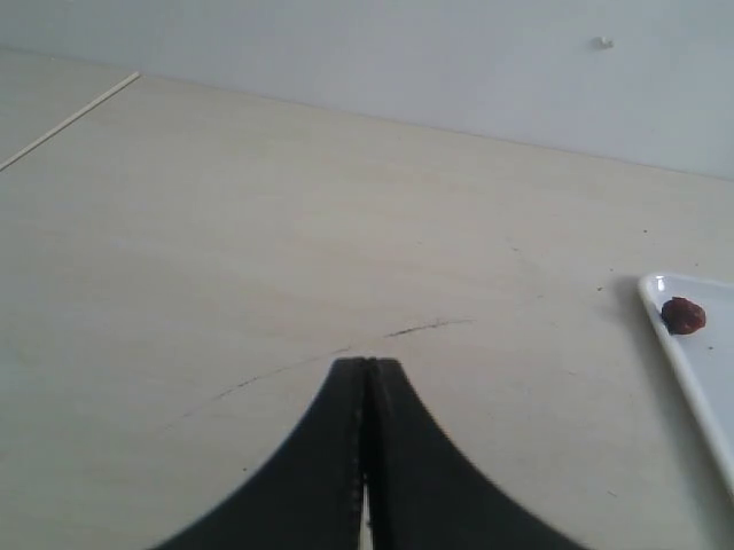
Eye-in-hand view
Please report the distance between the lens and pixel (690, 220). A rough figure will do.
0.56 metres
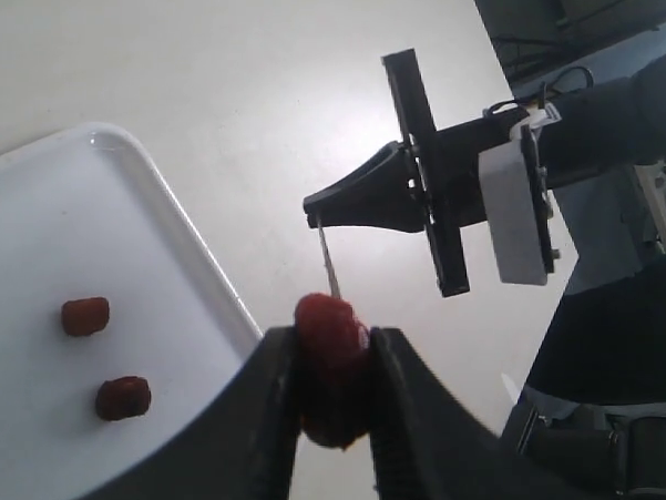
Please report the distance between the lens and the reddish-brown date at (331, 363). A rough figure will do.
0.11 metres
